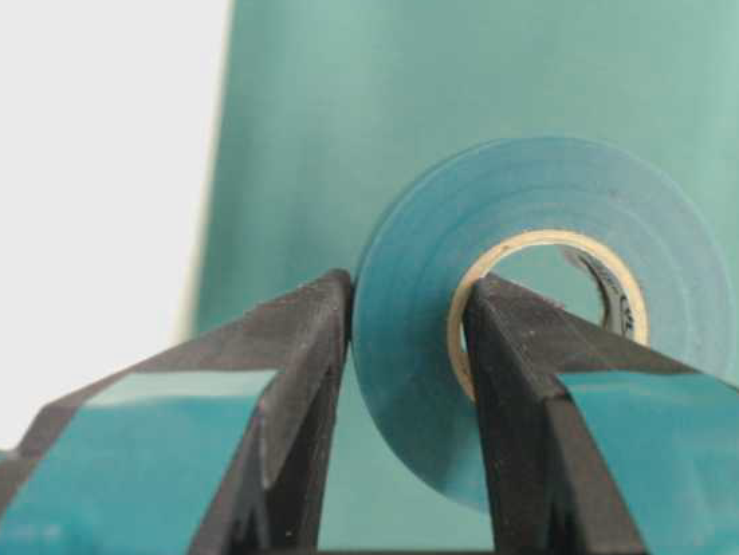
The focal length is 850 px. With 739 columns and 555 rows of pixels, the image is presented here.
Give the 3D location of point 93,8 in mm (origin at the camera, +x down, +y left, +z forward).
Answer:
(-69, 71, 217)

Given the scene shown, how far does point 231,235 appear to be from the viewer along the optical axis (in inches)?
8.79

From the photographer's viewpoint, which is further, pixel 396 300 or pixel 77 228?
pixel 77 228

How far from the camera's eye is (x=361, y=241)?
0.747 feet

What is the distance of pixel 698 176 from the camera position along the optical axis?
240mm

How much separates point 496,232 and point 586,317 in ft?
0.354

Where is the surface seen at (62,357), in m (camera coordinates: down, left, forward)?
(0.020, 0.078, 0.217)

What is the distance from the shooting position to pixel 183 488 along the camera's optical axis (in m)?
0.071

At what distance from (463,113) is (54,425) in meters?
0.172

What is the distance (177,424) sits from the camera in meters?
0.080

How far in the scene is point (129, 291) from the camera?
0.219 meters

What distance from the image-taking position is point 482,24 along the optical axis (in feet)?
0.762

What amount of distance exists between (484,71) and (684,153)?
0.062 m

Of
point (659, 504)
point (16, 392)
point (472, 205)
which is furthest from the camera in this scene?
point (16, 392)

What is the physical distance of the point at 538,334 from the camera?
10.7 cm

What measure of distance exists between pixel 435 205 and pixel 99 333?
117 millimetres

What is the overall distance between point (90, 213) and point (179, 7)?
0.190 ft

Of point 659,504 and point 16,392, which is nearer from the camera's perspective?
point 659,504

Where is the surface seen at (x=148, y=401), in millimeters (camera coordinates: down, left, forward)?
(12, 22, 84)

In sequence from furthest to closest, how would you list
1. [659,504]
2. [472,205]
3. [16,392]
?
[16,392], [472,205], [659,504]

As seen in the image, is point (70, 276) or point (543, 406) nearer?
point (543, 406)

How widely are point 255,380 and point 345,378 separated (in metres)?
0.137

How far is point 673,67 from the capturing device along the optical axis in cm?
23.9
